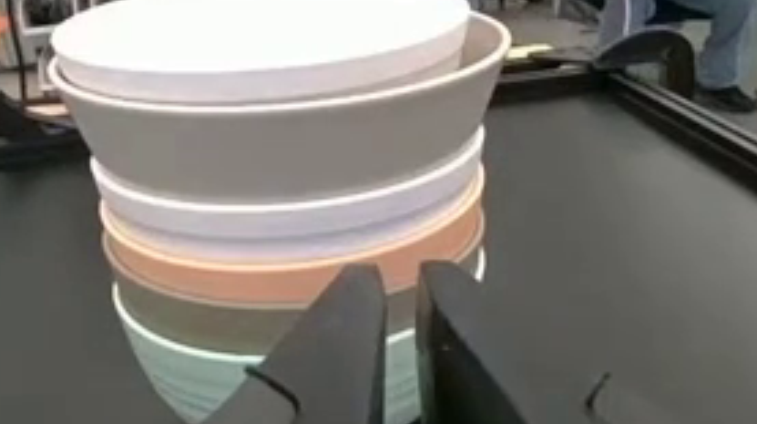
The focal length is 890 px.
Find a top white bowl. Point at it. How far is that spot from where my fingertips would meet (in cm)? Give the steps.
Where the fingertips would meet: pixel (395, 299), depth ≈ 10.9 cm
Top white bowl: pixel (247, 42), depth ≈ 29.0 cm
Ahead = object depth − fingertip depth = 29.0 − 10.9 = 18.1 cm
Right of the fingertips ≈ -3.1 cm
Down from the fingertips ≈ -5.3 cm
Straight-line distance = √(ahead² + right² + down²) = √(18.1² + (-3.1)² + (-5.3)²) = 19.1 cm
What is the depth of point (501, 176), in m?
0.627
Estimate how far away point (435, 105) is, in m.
0.276
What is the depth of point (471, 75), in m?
0.283
